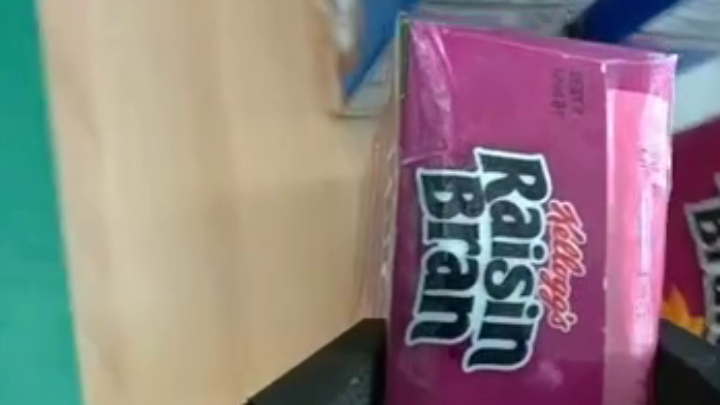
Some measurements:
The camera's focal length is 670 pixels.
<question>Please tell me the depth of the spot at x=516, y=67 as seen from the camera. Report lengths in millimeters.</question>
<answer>About 94 mm</answer>
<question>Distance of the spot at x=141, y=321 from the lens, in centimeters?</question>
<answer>About 19.6 cm</answer>
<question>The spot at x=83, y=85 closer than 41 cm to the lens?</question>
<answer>Yes</answer>
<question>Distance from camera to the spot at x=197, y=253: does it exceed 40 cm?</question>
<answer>No</answer>
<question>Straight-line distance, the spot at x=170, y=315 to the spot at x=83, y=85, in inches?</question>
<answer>About 2.7 in</answer>
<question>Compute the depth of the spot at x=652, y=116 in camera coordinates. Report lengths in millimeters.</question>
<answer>About 96 mm</answer>
